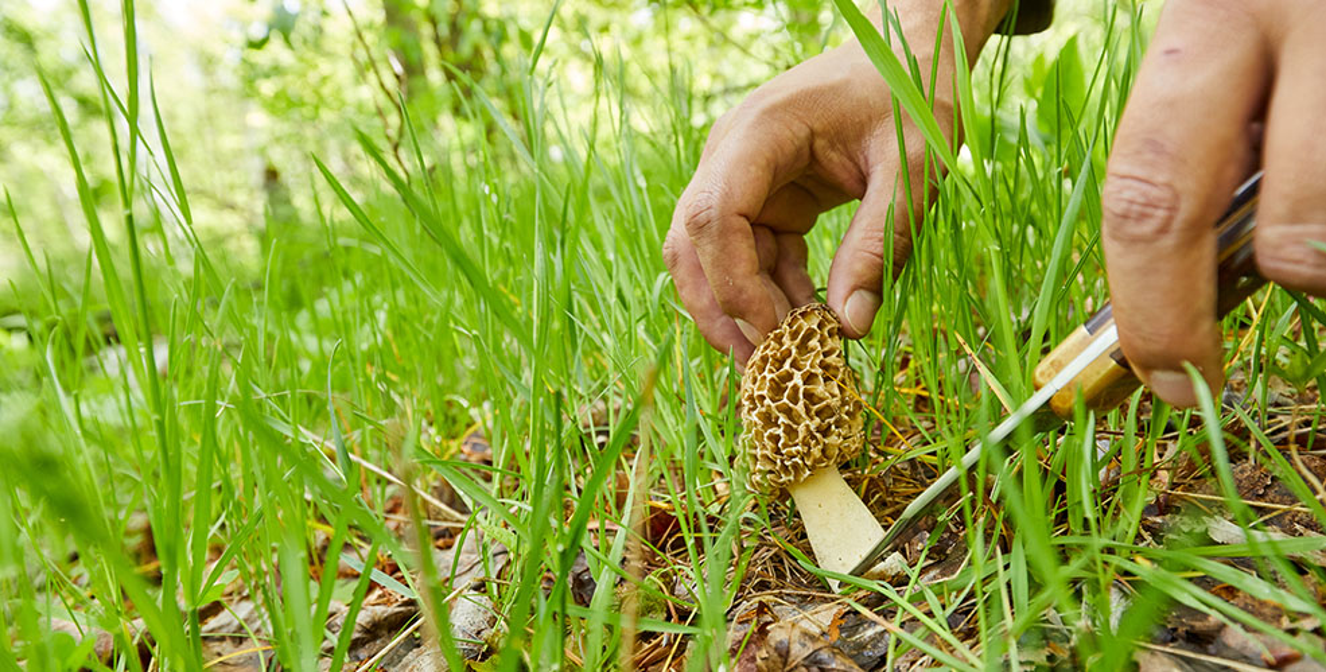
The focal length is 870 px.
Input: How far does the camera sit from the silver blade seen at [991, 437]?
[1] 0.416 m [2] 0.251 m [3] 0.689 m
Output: 2
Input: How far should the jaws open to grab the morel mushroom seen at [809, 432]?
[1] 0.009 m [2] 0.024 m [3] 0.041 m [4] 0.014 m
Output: 3
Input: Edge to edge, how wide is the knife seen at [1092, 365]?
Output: 0.022 m.
